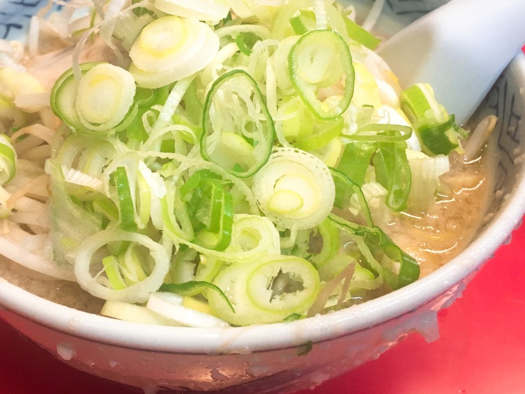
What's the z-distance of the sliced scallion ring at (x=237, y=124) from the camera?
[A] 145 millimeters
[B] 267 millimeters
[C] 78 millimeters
B

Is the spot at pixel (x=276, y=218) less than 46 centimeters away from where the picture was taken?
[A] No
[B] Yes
B

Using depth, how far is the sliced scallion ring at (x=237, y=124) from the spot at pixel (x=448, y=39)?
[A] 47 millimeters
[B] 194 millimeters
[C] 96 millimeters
C

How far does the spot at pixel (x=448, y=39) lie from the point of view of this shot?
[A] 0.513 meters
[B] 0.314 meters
B

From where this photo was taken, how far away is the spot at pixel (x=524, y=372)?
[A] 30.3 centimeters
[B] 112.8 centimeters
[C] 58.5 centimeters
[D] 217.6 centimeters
A

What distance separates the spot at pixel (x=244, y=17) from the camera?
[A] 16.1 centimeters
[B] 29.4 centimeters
B

